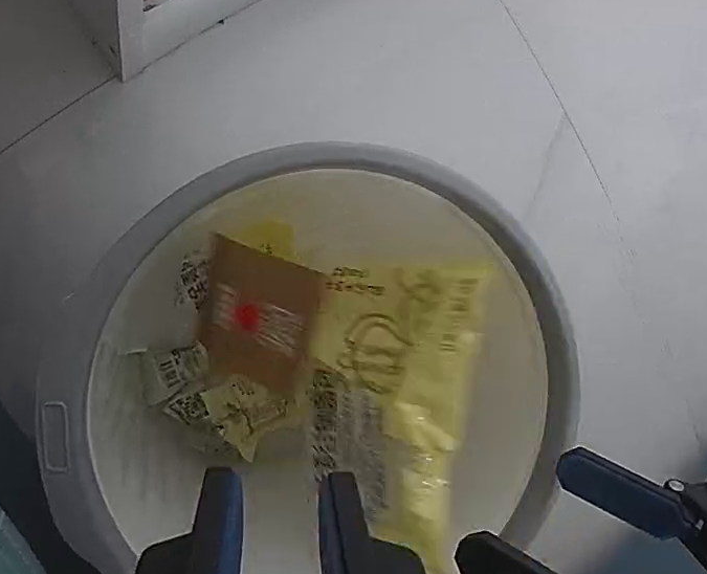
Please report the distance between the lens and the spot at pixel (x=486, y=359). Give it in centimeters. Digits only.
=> 29
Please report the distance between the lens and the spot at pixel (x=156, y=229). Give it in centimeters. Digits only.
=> 20
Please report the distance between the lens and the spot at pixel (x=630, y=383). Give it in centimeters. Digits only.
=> 57
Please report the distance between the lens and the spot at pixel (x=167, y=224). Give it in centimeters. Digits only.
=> 20
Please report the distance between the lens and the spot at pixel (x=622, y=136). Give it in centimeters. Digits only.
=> 55
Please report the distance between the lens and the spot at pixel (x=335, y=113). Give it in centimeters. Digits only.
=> 46
